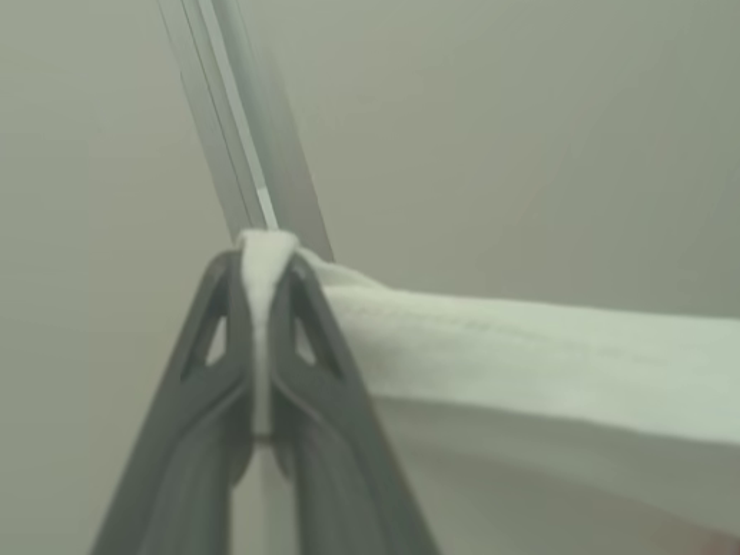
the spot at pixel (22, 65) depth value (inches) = 18
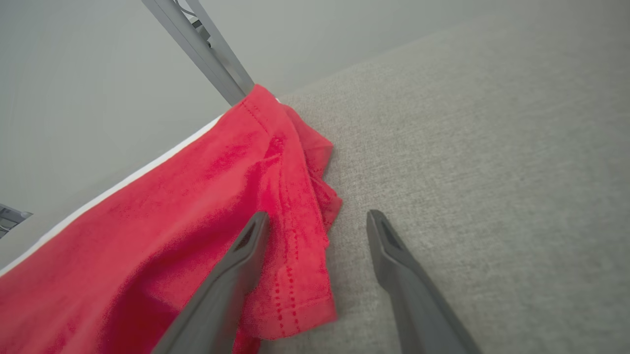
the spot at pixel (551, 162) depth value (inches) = 4
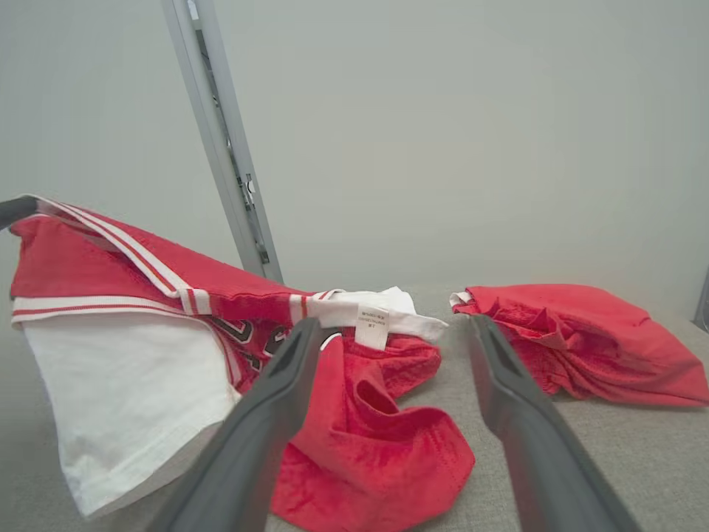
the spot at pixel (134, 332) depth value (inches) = 10
